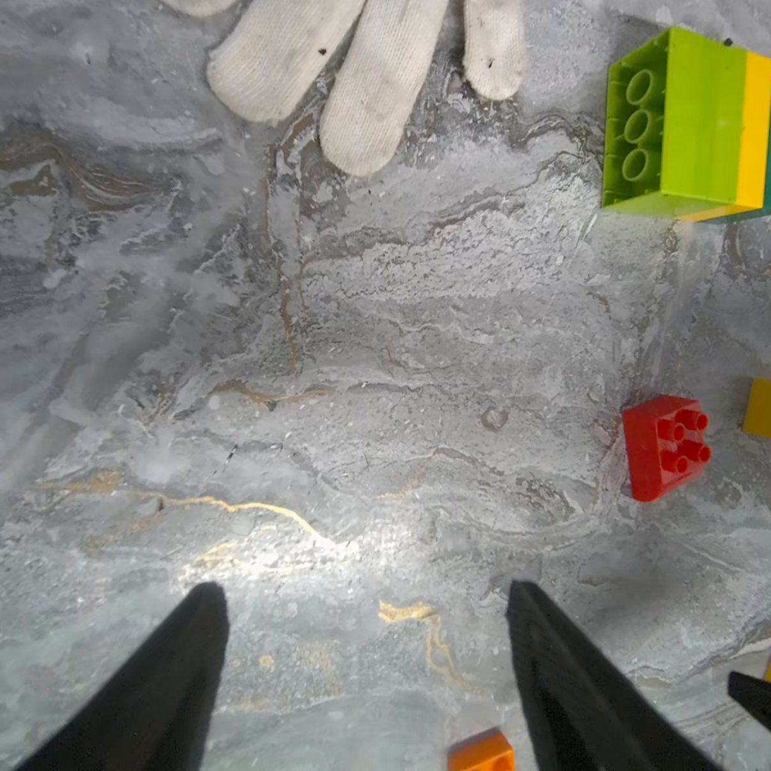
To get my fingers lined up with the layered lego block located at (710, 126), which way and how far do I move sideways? 6.0 in right
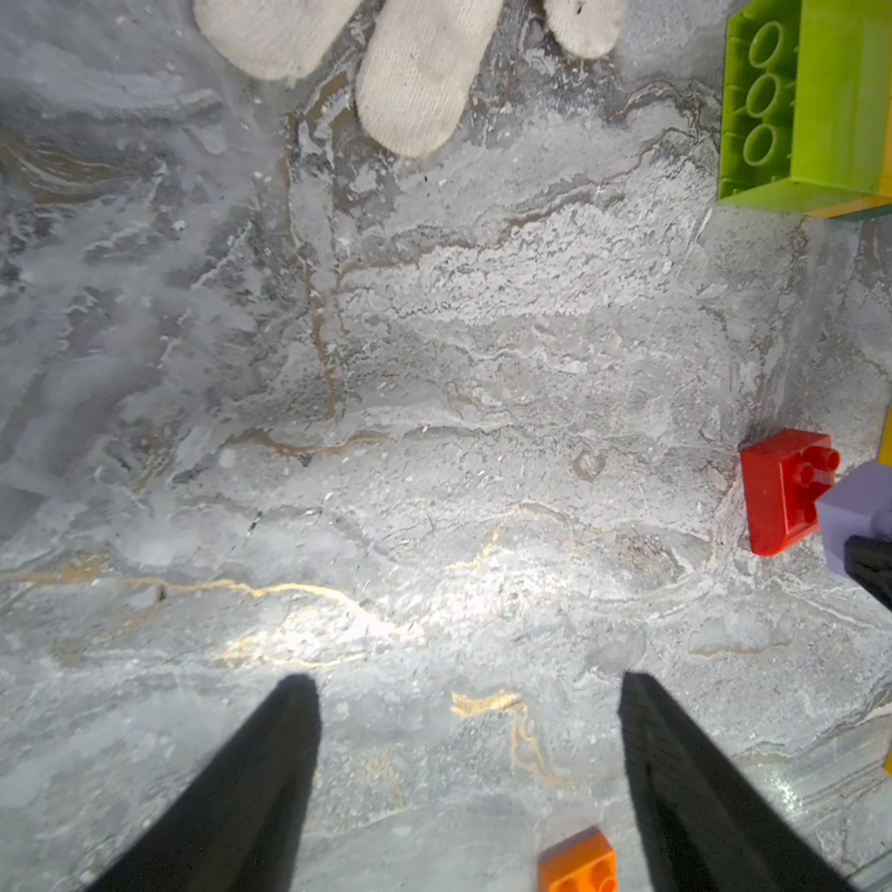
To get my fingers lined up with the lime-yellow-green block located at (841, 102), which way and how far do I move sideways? 5.2 in right
